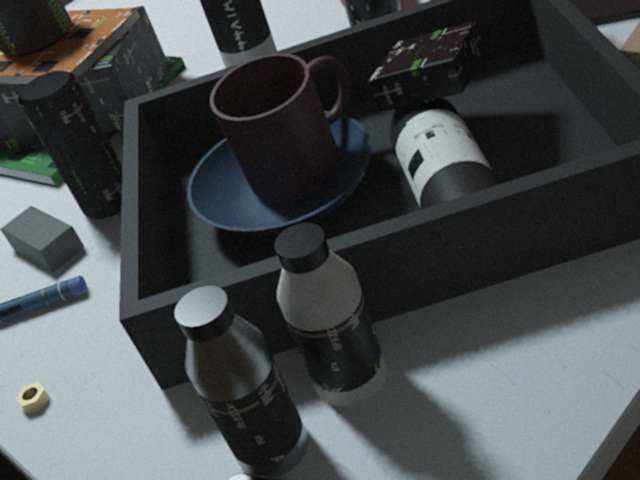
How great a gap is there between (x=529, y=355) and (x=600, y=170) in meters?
0.13

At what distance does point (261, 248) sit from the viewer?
2.279 feet

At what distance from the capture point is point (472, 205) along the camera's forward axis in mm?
554

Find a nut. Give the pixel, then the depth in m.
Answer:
(36,395), 0.625 m

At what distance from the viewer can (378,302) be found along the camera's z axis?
1.941 feet

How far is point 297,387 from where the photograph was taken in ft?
1.90

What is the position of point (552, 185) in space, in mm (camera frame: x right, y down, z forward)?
(152, -36, 553)

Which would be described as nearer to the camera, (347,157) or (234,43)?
(347,157)

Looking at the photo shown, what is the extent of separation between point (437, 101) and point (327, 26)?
32.3 cm

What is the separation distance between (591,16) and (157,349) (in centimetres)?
52.7

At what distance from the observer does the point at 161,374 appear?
599 millimetres

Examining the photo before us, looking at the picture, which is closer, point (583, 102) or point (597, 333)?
point (597, 333)

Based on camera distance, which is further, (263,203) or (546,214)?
(263,203)

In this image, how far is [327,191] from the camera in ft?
2.37

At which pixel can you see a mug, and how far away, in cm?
(285, 135), 66.5 cm

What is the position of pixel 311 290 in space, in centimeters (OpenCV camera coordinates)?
(-0.5, 2.9, 49.5)

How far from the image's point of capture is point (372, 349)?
1.767 feet

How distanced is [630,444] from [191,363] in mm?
1193

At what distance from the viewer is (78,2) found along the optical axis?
4.035 feet
